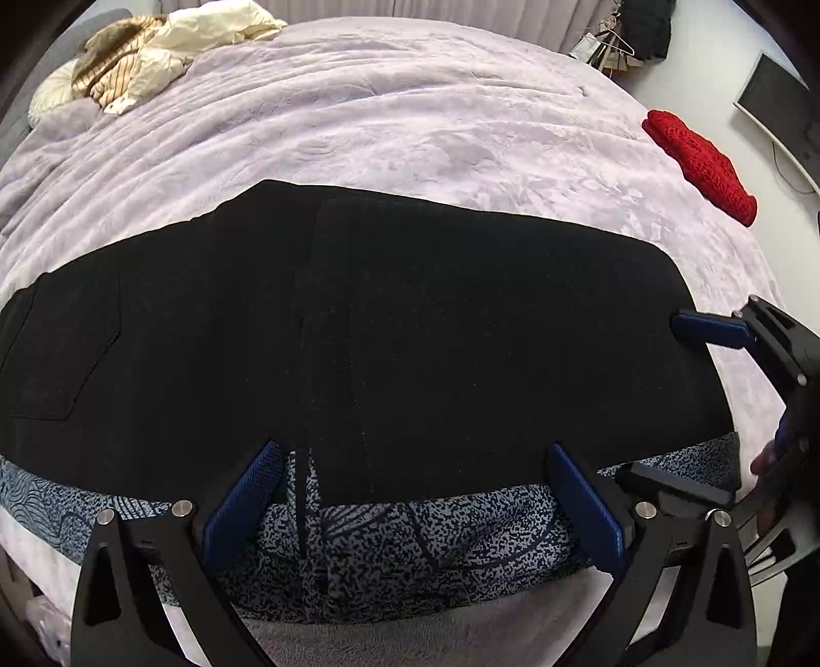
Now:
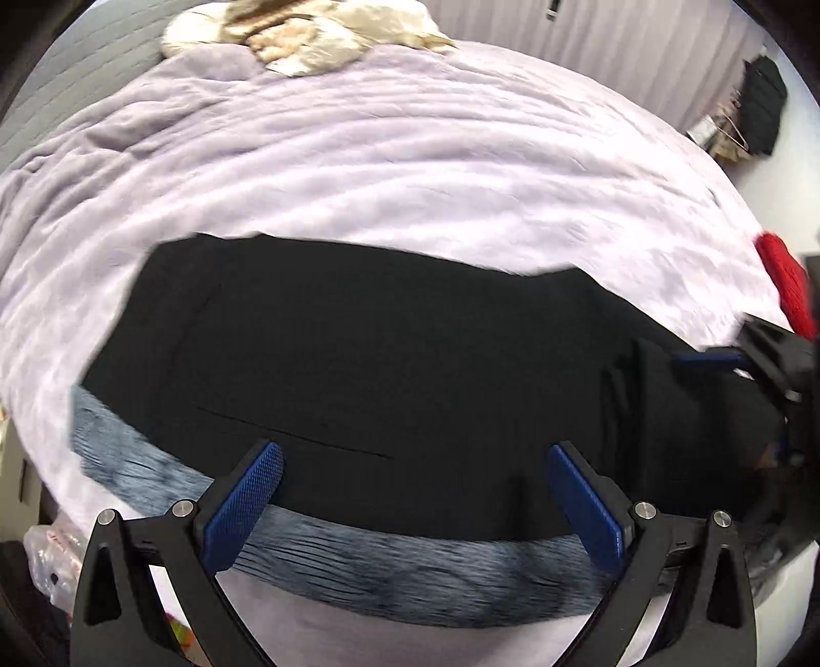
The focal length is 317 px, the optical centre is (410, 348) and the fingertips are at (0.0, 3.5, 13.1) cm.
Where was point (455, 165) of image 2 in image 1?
[225, 136]
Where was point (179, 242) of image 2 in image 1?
[7, 304]
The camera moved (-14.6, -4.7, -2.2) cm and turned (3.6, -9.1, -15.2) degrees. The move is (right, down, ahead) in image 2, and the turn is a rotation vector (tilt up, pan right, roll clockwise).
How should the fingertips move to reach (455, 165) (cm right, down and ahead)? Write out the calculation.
Same point in image 1: (225, 136)
Lens distortion: too large to triangulate
Depth by eye: about 26.9 cm
Right of the camera: about 4.4 cm
Down from the camera: about -17.7 cm
From the fingertips = (right, down, depth) - fingertips = (4.4, -17.7, 26.9) - (0.0, 3.5, 13.1) = (4.4, -21.2, 13.8) cm
Would closing now pinch that exact spot? no
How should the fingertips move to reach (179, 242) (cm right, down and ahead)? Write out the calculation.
Same point in image 1: (7, 304)
Lens distortion: too large to triangulate
Depth by eye: about 17.4 cm
Right of the camera: about -16.7 cm
Down from the camera: about -7.6 cm
From the fingertips = (right, down, depth) - fingertips = (-16.7, -7.6, 17.4) - (0.0, 3.5, 13.1) = (-16.7, -11.1, 4.3) cm
Would closing now pinch that exact spot? no
